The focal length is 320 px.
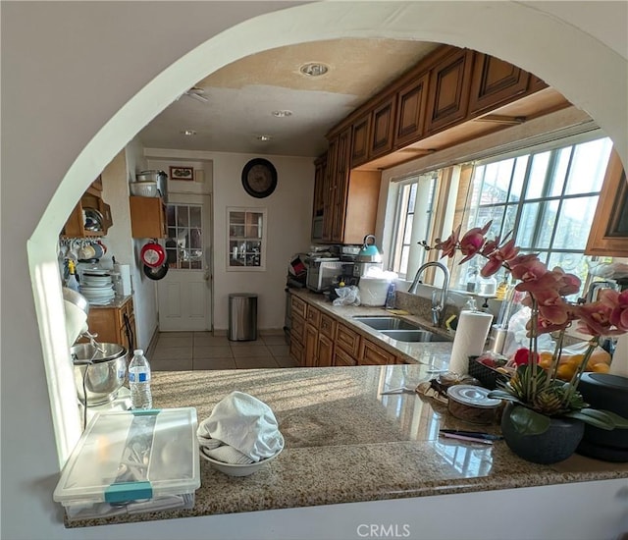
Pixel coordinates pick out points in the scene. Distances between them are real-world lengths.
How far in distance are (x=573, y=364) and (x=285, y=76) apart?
7.40 ft

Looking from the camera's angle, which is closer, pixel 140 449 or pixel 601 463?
pixel 140 449

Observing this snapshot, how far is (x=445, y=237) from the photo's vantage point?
238 cm

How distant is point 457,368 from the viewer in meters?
1.38

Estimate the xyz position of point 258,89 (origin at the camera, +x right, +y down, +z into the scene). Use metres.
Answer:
(-0.42, -1.37, 2.41)

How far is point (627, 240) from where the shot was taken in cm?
104

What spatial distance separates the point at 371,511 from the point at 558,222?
167cm

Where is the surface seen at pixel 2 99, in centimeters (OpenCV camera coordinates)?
(-51, -28, 52)

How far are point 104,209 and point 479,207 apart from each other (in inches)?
130

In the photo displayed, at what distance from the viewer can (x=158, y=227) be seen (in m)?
3.58

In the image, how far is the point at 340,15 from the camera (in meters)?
0.63

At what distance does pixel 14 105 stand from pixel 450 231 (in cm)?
237

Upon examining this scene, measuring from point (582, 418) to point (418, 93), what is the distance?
75.9 inches

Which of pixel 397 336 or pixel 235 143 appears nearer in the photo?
pixel 397 336

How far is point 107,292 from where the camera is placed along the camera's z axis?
9.38 feet

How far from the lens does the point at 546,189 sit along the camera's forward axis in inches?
67.7

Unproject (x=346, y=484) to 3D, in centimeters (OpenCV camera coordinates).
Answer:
(8, 50, 73)

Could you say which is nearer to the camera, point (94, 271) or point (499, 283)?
point (499, 283)

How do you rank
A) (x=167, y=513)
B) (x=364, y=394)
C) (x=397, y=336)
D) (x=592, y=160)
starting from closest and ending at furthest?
(x=167, y=513)
(x=364, y=394)
(x=592, y=160)
(x=397, y=336)

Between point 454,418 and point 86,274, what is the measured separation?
10.1 feet

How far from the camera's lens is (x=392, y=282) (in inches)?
118

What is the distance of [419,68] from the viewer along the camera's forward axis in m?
1.97

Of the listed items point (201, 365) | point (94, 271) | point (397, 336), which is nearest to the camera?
point (397, 336)
